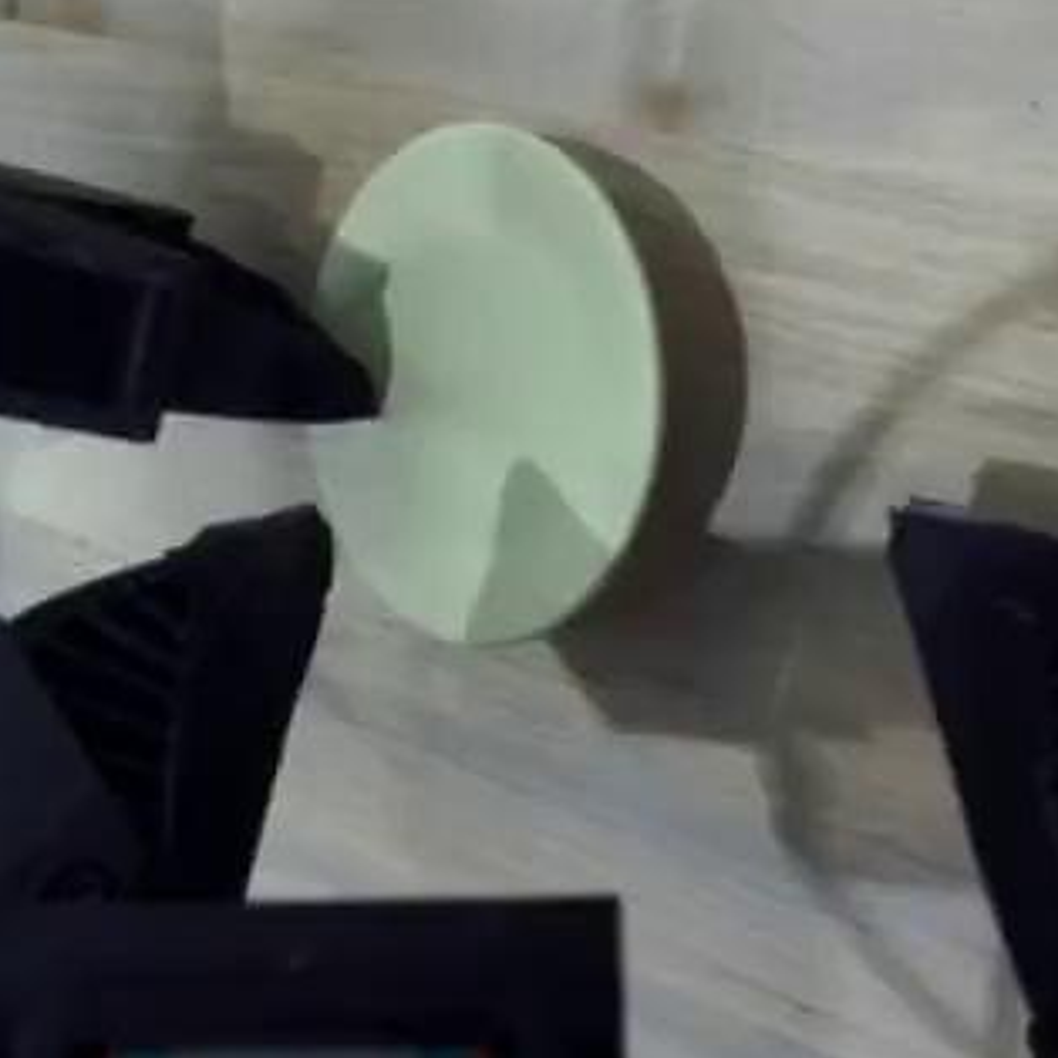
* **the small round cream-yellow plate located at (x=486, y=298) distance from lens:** 10.9 inches
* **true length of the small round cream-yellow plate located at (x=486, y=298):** 4.6 inches
